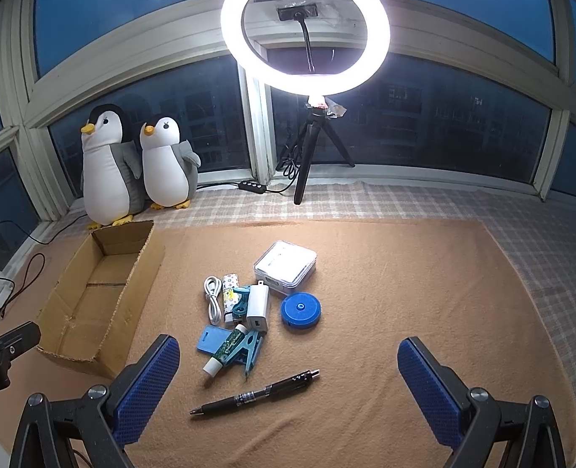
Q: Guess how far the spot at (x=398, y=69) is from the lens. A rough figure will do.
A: 18 inches
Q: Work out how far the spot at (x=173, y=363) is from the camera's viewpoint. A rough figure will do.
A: 4 inches
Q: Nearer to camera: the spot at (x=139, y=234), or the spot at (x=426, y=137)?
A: The spot at (x=139, y=234)
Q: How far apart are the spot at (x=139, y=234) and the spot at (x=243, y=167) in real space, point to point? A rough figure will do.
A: 12 inches
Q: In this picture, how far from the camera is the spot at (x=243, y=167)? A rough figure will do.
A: 25 inches
